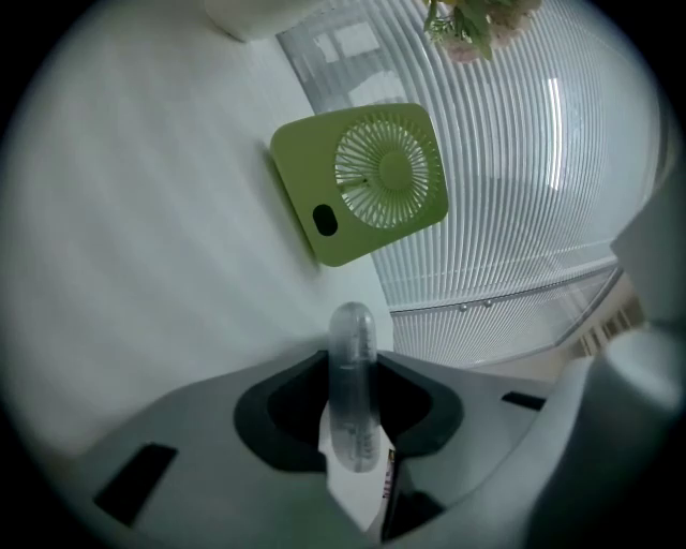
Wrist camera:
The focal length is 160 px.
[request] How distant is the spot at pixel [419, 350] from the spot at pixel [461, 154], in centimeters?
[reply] Close to 100 cm.
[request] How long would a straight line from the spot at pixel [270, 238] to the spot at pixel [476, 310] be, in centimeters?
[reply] About 79 cm, straight-line.
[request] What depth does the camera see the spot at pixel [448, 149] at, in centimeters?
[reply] Somewhere near 25 cm.
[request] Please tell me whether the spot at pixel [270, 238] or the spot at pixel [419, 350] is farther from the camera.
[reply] The spot at pixel [419, 350], by depth.
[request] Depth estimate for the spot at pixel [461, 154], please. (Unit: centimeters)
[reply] The spot at pixel [461, 154] sits about 25 cm away.
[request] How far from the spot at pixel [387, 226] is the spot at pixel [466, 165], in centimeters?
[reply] Just about 31 cm.
